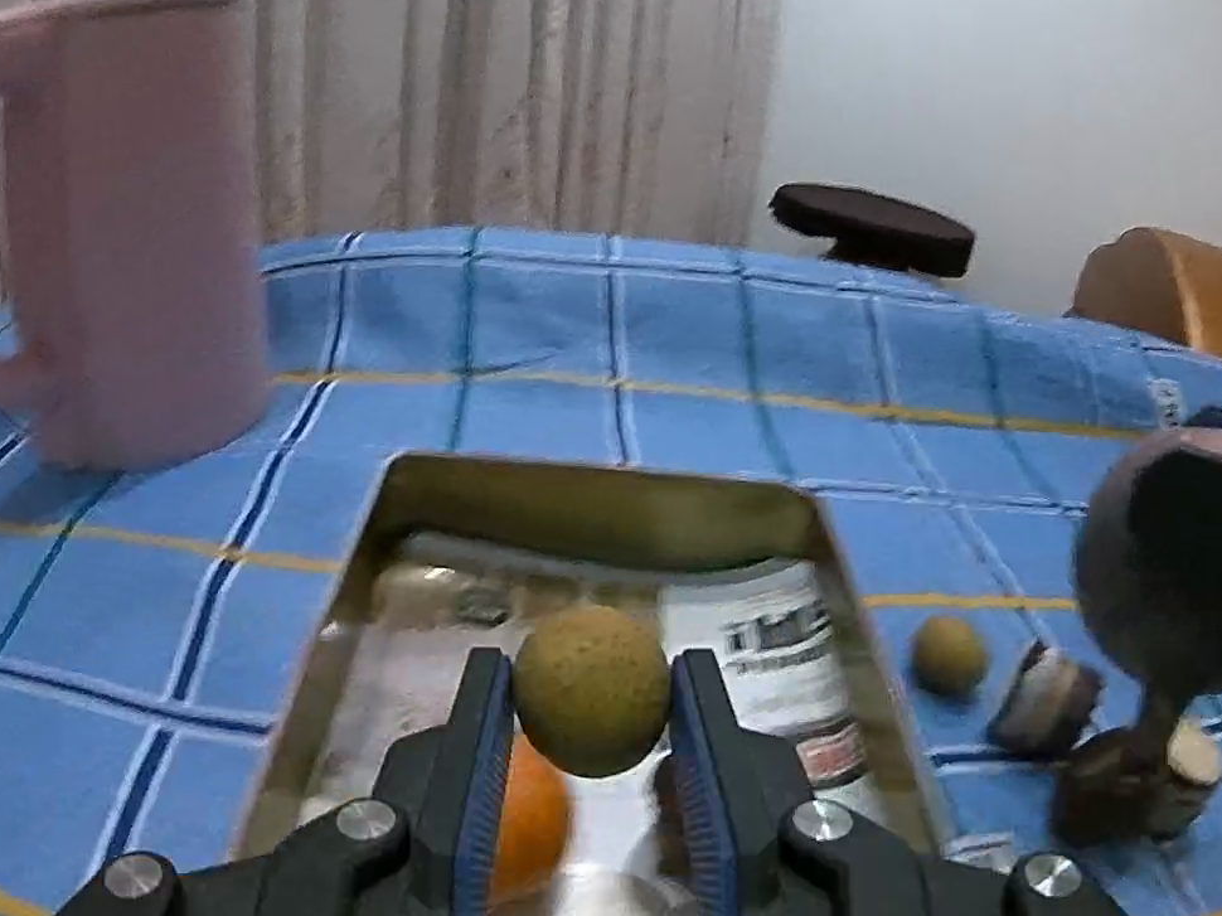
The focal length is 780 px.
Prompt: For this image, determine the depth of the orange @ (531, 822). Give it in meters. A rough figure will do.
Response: 0.16 m.

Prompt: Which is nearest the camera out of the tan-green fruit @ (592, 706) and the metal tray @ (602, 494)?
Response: The tan-green fruit.

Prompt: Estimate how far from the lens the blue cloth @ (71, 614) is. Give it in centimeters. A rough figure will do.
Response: 23 cm.

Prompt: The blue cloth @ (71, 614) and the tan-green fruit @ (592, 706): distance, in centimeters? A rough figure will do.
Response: 22 cm.

